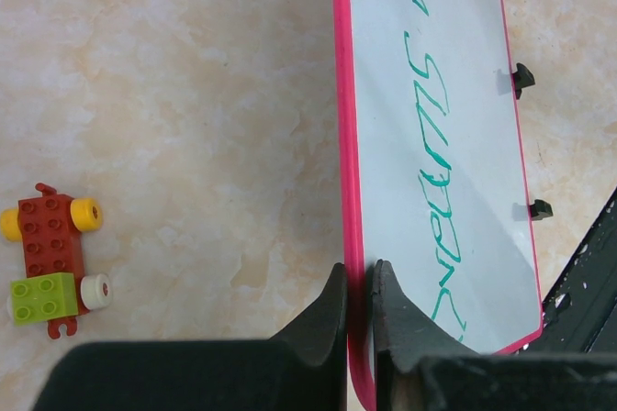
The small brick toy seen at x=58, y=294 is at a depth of 28 centimeters.
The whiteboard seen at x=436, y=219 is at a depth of 20 centimeters.
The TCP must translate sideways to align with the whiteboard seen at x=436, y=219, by 4 centimeters to the right.
